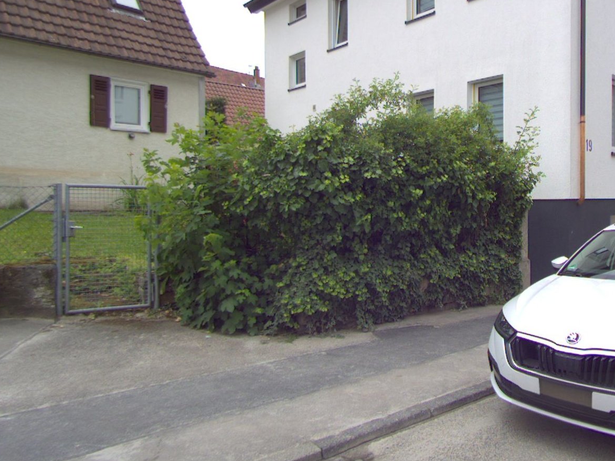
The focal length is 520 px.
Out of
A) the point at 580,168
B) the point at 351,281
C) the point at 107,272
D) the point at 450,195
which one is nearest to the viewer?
the point at 351,281

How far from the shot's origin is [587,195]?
862cm

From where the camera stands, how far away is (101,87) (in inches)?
494

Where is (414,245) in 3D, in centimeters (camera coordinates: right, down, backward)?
(142, 20, -675)

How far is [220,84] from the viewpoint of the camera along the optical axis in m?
30.1

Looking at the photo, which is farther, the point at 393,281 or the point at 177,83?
the point at 177,83

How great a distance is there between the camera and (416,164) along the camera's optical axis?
643 centimetres

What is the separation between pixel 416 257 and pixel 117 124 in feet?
29.8

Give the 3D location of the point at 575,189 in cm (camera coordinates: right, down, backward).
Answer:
(458, -66, -826)

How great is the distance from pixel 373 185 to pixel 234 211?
161 centimetres

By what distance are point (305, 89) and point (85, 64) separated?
5.37 metres

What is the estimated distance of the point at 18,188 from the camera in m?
11.6

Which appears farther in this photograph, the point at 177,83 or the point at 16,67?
the point at 177,83

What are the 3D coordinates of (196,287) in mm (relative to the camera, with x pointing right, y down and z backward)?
(-1236, 618, -6166)

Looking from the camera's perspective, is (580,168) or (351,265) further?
(580,168)

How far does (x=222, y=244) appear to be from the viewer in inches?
250

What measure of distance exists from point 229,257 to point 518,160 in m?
4.58

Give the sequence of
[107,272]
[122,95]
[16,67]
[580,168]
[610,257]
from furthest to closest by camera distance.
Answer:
[122,95], [16,67], [580,168], [107,272], [610,257]

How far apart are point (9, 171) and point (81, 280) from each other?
5.54 m

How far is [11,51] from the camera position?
37.7 feet

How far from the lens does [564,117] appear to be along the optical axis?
8102mm

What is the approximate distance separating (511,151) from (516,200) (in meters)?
0.72

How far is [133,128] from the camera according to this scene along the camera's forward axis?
13120mm
